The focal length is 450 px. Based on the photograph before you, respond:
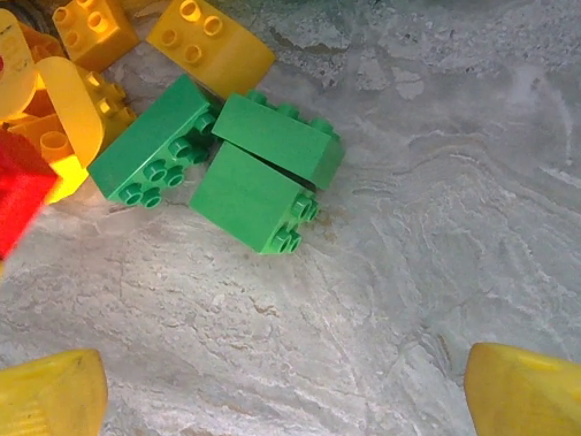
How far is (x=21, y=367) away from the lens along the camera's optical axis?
8.1 centimetres

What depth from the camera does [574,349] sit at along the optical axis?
173 mm

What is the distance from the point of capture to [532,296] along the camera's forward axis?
0.178m

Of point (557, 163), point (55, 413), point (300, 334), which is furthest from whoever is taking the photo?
point (300, 334)

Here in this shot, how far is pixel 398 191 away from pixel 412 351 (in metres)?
0.067

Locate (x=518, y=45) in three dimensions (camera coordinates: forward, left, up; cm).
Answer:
(18.4, -9.5, 7.2)

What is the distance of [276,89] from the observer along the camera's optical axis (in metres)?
0.213

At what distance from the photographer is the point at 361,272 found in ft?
0.644

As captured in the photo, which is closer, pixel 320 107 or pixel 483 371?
pixel 483 371

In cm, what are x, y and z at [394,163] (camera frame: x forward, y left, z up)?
(19.5, -4.5, 2.4)

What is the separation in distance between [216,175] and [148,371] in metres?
0.107

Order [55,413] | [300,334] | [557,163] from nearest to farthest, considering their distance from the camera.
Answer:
1. [55,413]
2. [557,163]
3. [300,334]

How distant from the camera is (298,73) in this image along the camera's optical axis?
0.210 m

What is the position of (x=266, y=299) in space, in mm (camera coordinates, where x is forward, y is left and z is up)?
(207, 11, -37)

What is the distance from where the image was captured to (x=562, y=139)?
0.584 ft

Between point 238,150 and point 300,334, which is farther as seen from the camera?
point 300,334

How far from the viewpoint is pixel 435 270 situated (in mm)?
188

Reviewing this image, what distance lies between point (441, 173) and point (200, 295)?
12.3 centimetres

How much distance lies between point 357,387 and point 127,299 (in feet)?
0.393

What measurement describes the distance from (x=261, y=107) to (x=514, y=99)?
0.104 m

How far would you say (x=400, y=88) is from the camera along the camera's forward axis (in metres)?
0.197

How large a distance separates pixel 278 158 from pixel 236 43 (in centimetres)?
6.4
